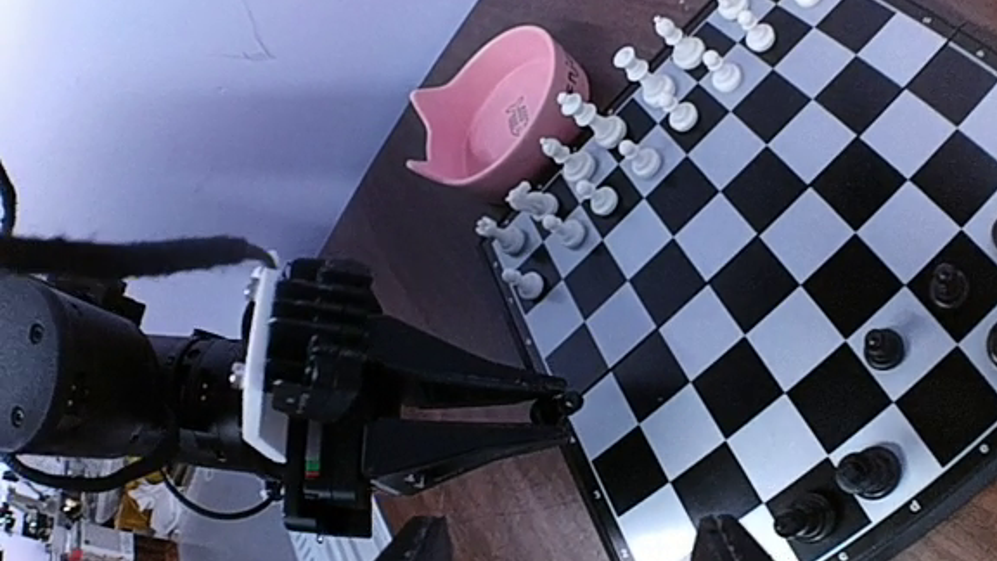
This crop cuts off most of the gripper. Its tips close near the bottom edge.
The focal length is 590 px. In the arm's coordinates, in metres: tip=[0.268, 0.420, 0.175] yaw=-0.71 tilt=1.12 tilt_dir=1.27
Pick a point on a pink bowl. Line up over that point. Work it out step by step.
Pink bowl: pixel (487, 118)
Where the gripper would land: (816, 534)
Error right in the picture ≈ -0.190 m
Error up in the picture ≈ 0.311 m
Picture right, in the arm's axes = (cos(yaw), sin(yaw)) = (cos(-0.71), sin(-0.71)) = (0.758, -0.652)
Picture up, in the arm's axes = (-sin(yaw), cos(yaw)) = (0.652, 0.758)
Move = error right · picture right + error up · picture up = -0.190 · (0.758, -0.652) + 0.311 · (0.652, 0.758) = (0.059, 0.360) m
New position = tip + move = (0.268, 0.420) + (0.059, 0.360) = (0.327, 0.780) m
Length of the move = √(0.059² + 0.360²) = 0.365 m
Lined up to begin with (within 0.02 m)? 0.365 ≥ 0.02, so no
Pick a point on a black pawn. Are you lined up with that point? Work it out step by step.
Black pawn: pixel (868, 473)
Where the gripper would land: (816, 534)
Error right in the picture ≈ 0.023 m
Error up in the picture ≈ 0.018 m
Picture right, in the arm's axes = (cos(yaw), sin(yaw)) = (cos(-0.71), sin(-0.71)) = (0.758, -0.652)
Picture up, in the arm's axes = (-sin(yaw), cos(yaw)) = (0.652, 0.758)
Move = error right · picture right + error up · picture up = 0.023 · (0.758, -0.652) + 0.018 · (0.652, 0.758) = (0.029, -0.001) m
New position = tip + move = (0.268, 0.420) + (0.029, -0.001) = (0.297, 0.419) m
Length of the move = √(0.029² + (-0.001)²) = 0.029 m
Lined up (within 0.02 m)? 0.029 ≥ 0.02, so no
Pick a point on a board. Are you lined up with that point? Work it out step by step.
Board: pixel (710, 315)
Where the gripper would land: (816, 534)
Error right in the picture ≈ -0.034 m
Error up in the picture ≈ 0.100 m
Picture right, in the arm's axes = (cos(yaw), sin(yaw)) = (cos(-0.71), sin(-0.71)) = (0.758, -0.652)
Picture up, in the arm's axes = (-sin(yaw), cos(yaw)) = (0.652, 0.758)
Move = error right · picture right + error up · picture up = -0.034 · (0.758, -0.652) + 0.100 · (0.652, 0.758) = (0.039, 0.098) m
New position = tip + move = (0.268, 0.420) + (0.039, 0.098) = (0.307, 0.518) m
Length of the move = √(0.039² + 0.098²) = 0.105 m
Lined up (within 0.02 m)? 0.105 ≥ 0.02, so no
